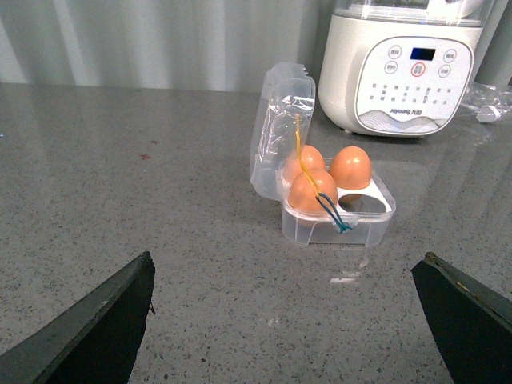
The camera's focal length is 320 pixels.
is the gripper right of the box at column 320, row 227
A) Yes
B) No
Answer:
B) No
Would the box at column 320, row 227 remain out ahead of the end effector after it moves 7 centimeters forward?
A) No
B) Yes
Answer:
B) Yes
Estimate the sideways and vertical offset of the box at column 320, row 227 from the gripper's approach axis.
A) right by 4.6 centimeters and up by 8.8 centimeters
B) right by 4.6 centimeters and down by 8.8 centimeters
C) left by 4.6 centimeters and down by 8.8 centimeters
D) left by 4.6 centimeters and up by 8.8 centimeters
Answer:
B) right by 4.6 centimeters and down by 8.8 centimeters
